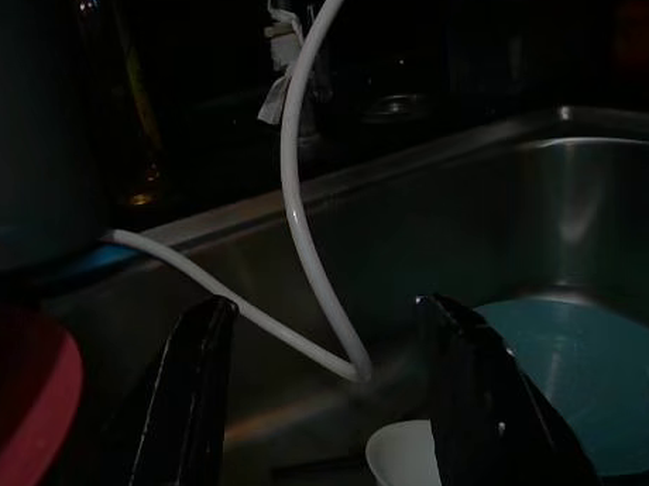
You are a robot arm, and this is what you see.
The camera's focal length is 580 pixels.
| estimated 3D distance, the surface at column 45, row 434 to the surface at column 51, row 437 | 0.2 inches. |
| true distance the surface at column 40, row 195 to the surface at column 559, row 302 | 18.3 inches. |
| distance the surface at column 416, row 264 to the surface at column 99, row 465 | 18.3 inches. |
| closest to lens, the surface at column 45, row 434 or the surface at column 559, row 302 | The surface at column 45, row 434. |
